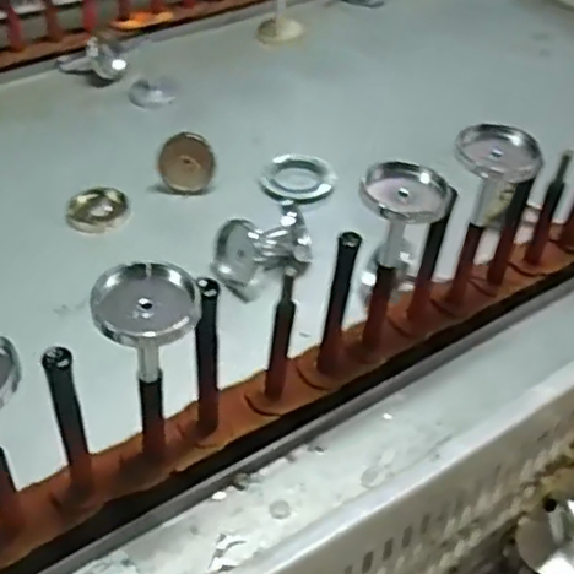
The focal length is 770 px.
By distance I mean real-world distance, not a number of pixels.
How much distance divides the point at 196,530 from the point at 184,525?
0.033 feet

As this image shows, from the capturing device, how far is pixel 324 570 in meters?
0.459

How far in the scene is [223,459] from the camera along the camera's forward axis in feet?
1.936

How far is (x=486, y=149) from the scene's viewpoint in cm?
59.9

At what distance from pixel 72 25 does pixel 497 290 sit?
0.699 meters

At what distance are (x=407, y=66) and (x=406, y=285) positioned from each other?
0.543 metres

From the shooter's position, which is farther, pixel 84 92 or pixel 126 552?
pixel 84 92

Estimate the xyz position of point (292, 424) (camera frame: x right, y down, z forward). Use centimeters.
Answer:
(0.4, 11.1, 61.9)

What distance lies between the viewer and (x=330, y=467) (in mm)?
605

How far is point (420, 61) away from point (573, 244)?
18.54 inches

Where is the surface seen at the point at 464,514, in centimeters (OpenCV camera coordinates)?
(12.7, 16.3, 55.4)

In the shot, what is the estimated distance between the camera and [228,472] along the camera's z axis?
1.929 ft

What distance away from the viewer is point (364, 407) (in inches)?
25.17

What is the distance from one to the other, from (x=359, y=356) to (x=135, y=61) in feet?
1.880

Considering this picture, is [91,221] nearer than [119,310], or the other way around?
[119,310]

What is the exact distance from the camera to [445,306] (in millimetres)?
694

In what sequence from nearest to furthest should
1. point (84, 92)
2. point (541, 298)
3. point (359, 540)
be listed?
point (359, 540)
point (541, 298)
point (84, 92)

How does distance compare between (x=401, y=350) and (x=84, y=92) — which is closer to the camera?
(x=401, y=350)

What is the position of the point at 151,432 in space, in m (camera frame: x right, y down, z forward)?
(-0.100, 0.108, 0.570)

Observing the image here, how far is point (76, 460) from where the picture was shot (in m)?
0.549

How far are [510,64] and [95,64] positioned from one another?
581mm

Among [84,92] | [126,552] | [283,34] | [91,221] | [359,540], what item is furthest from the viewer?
[283,34]

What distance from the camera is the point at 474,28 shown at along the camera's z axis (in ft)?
3.822
